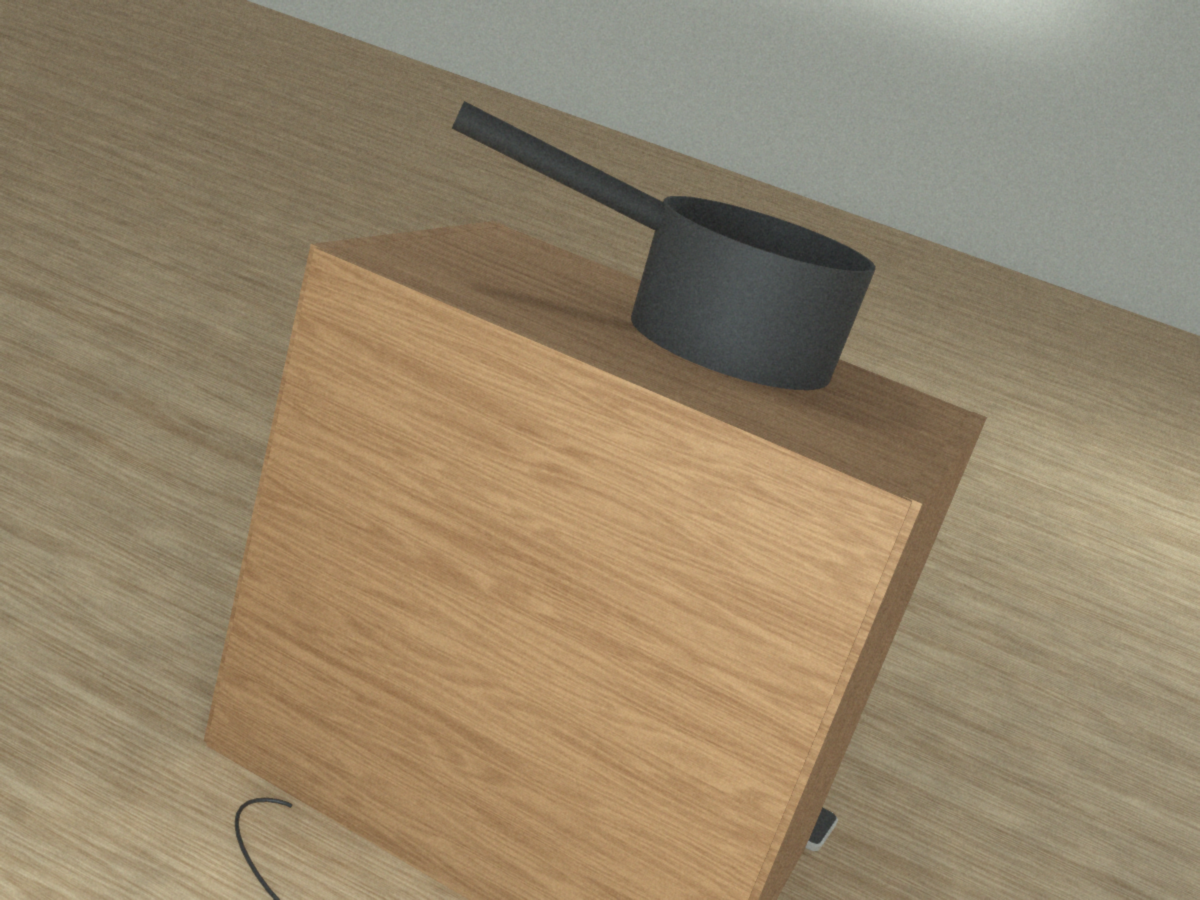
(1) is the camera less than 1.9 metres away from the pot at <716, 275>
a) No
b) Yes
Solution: b
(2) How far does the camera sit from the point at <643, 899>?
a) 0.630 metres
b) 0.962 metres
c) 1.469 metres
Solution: b
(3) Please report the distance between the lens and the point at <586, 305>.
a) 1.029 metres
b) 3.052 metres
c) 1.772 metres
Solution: a
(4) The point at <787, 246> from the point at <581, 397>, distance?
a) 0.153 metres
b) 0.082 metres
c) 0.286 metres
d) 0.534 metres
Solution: c
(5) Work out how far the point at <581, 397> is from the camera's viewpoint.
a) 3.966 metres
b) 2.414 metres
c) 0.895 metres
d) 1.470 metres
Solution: c
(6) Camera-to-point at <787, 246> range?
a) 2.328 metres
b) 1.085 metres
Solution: b
